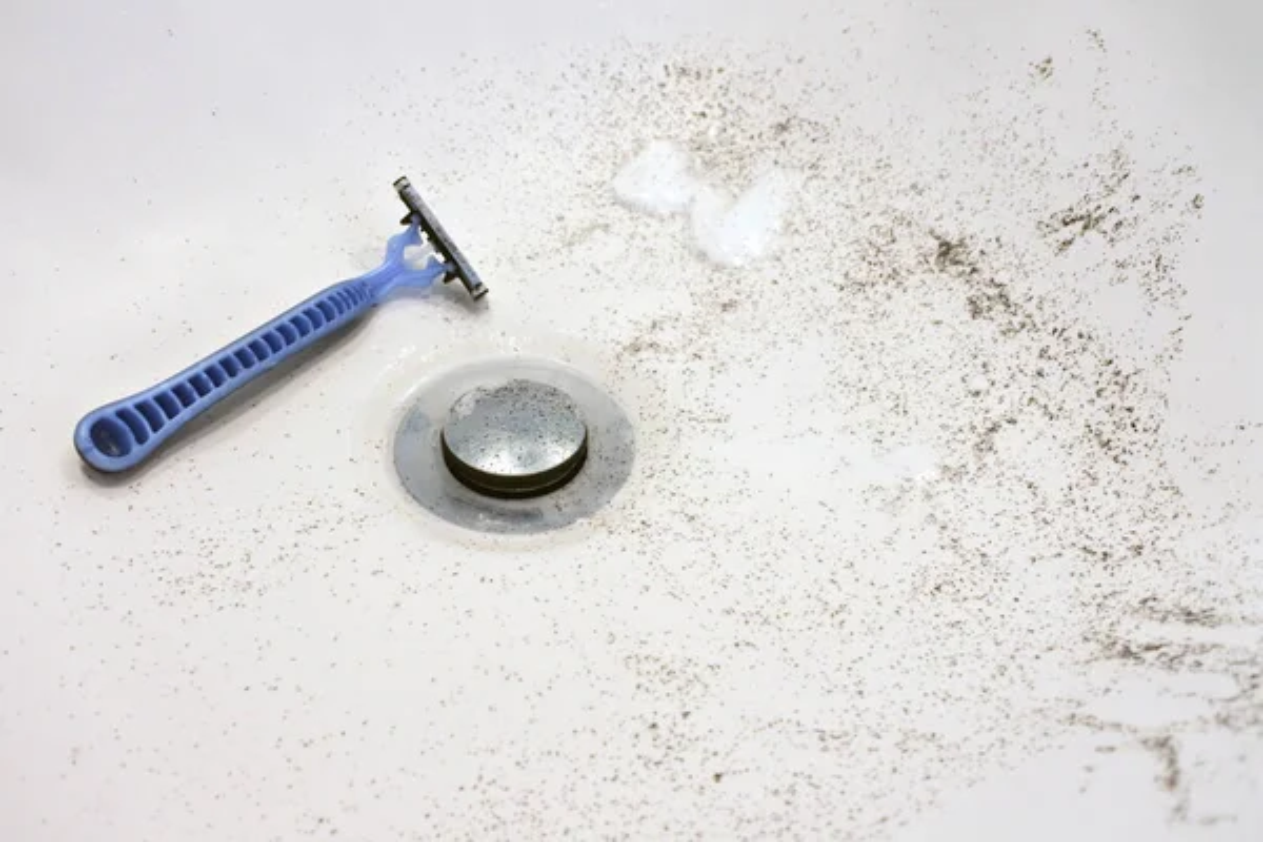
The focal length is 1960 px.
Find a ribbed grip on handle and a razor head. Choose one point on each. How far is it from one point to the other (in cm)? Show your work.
Ribbed grip on handle: at (211, 379), depth ≈ 47.9 cm
Razor head: at (438, 238), depth ≈ 51.5 cm
Gap in the image plane ≈ 6.4 cm
Depth gap = 51.5 - 47.9 = 3.6 cm
Total distance = sqrt(gap in the image plane^2 + depth gap^2) = sqrt(6.4^2 + 3.6^2) = 7.3 cm
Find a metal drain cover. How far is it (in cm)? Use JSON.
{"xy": [512, 445], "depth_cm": 49.0}
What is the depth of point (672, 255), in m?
0.536
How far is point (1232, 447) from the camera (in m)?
0.447
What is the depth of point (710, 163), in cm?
54.1
